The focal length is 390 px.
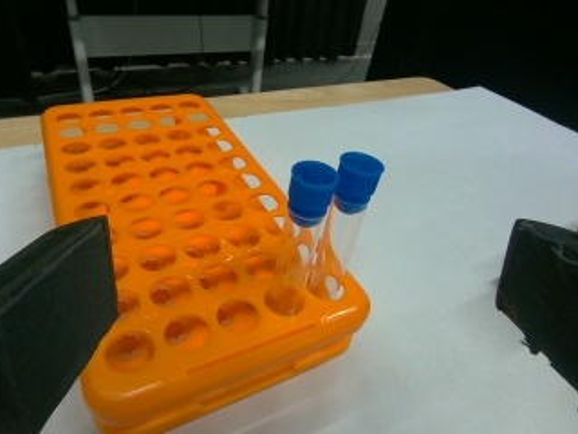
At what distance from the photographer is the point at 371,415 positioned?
19.2 centimetres

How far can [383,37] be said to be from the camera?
1451 mm

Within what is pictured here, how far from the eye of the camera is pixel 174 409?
0.154 metres

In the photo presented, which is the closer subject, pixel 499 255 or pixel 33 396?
pixel 33 396

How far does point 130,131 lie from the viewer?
27.1cm

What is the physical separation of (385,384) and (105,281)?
170mm

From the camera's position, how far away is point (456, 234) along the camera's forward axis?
316 mm

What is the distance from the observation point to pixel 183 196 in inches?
8.91

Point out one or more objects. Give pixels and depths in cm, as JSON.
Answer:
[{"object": "orange rack", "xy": [158, 225], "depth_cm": 20.4}]

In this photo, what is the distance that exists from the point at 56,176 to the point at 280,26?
2.280 meters

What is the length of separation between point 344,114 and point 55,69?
192.4cm

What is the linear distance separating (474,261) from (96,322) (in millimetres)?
278

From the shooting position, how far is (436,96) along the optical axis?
1.806 feet

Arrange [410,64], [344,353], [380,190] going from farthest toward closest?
[410,64], [380,190], [344,353]

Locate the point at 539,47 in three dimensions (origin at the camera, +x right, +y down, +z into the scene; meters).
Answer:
(0.605, -0.409, 0.975)

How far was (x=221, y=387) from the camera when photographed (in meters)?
0.154

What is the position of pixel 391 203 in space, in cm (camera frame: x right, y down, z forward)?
(8.5, -1.1, 33.5)

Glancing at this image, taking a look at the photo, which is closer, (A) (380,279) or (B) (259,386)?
(B) (259,386)
